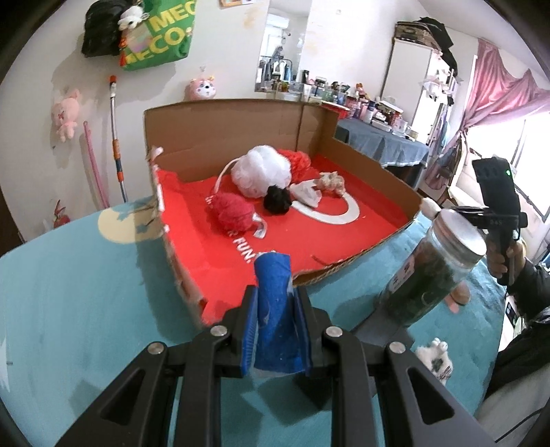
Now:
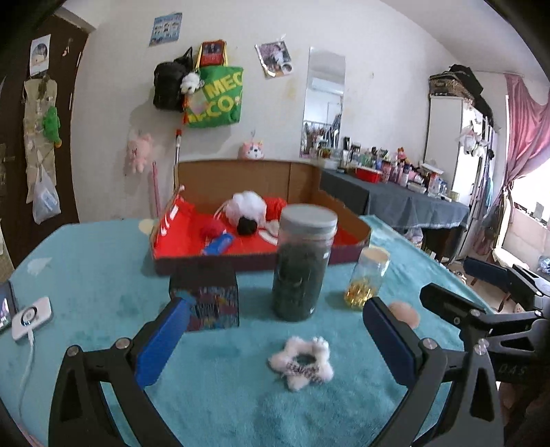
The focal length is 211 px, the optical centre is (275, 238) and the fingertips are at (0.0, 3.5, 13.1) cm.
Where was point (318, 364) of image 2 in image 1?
[446, 365]
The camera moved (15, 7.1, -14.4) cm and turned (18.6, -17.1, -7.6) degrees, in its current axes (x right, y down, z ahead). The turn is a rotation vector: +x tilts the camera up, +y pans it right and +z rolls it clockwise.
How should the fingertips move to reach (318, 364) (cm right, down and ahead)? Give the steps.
In image 1: (446, 365)
Lens distortion: too large to triangulate
Depth ≈ 17.3 cm
Right of the camera ≈ 4.1 cm
Down from the camera ≈ 12.0 cm
From the fingertips = (right, down, depth) − fingertips = (4.1, 12.0, 17.3) − (0.0, 3.5, 13.1) = (4.1, 8.5, 4.2) cm
Is that point where the fingertips would close? no
